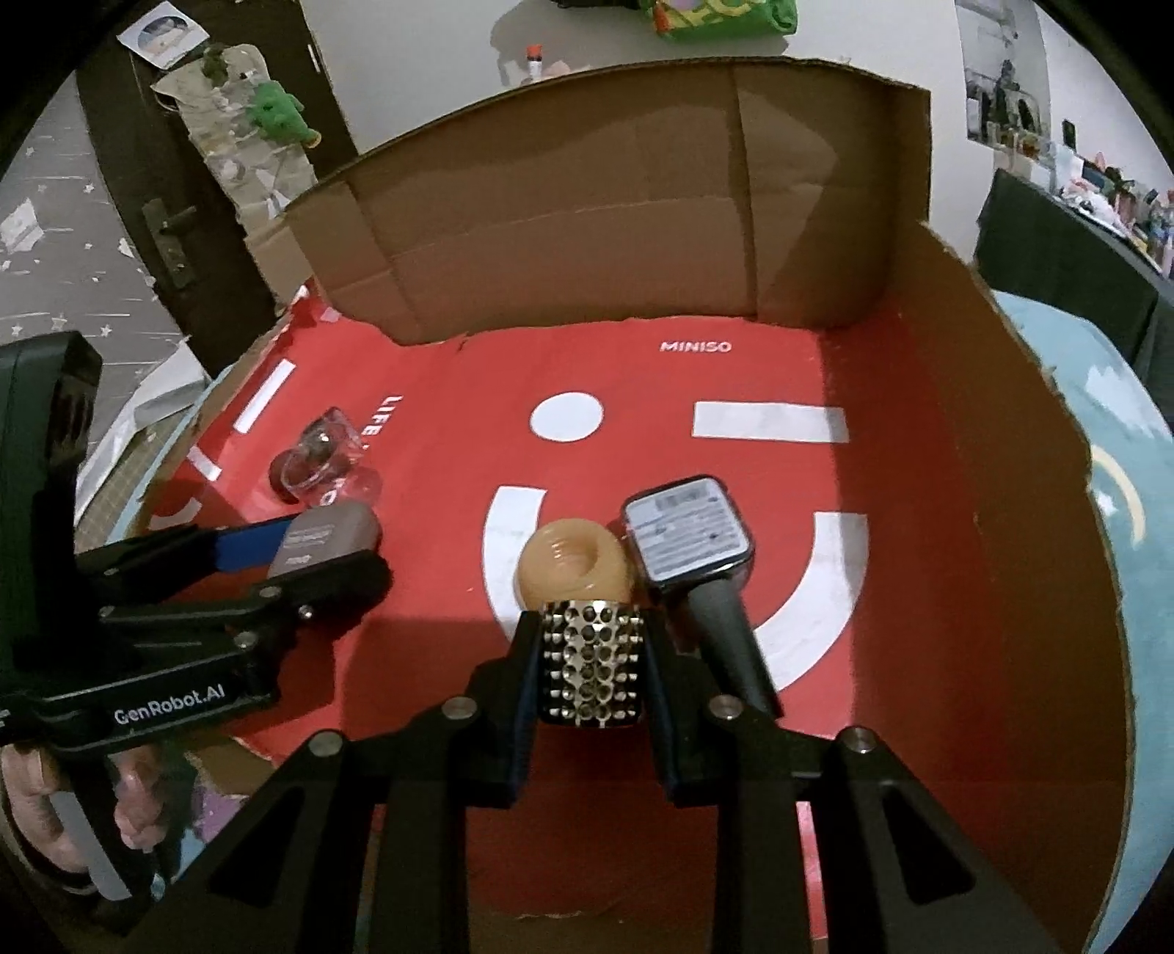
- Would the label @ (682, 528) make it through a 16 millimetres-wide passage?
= No.
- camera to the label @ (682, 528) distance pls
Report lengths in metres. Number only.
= 0.126
